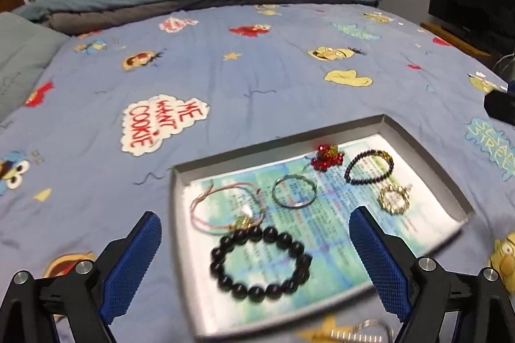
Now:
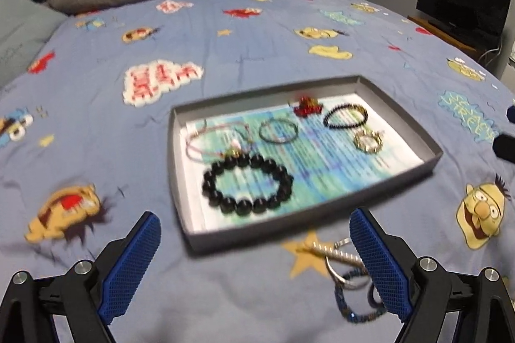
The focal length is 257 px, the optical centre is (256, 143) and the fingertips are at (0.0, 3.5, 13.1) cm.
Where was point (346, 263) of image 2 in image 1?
out of view
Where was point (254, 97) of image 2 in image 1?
[266, 149]
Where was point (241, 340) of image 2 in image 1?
out of view
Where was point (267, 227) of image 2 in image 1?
[282, 322]
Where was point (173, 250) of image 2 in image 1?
[181, 339]
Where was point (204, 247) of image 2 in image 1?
[215, 340]
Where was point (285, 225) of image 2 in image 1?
[301, 316]
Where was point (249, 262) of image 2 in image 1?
out of view
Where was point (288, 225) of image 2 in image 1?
[305, 315]
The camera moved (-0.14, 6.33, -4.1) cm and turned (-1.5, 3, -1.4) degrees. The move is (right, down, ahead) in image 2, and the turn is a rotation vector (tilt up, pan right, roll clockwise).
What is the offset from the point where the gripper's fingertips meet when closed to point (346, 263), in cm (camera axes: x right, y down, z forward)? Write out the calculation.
Same point in image 1: out of view, so can't triangulate
Depth ≈ 20.6 cm
Right of the camera ≈ 8.3 cm
Down from the camera ≈ 10.9 cm
Offset = (right, down, depth) - fingertips = (8.3, 10.9, 20.6) - (0.0, 3.5, 13.1) = (8.3, 7.4, 7.5) cm
Between the fingers? no
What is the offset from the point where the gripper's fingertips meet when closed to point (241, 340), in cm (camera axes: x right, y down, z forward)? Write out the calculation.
Same point in image 1: out of view, so can't triangulate
Depth ≈ 15.7 cm
Right of the camera ≈ -1.2 cm
Down from the camera ≈ 15.3 cm
Offset = (right, down, depth) - fingertips = (-1.2, 15.3, 15.7) - (0.0, 3.5, 13.1) = (-1.2, 11.8, 2.6) cm
Between the fingers? no
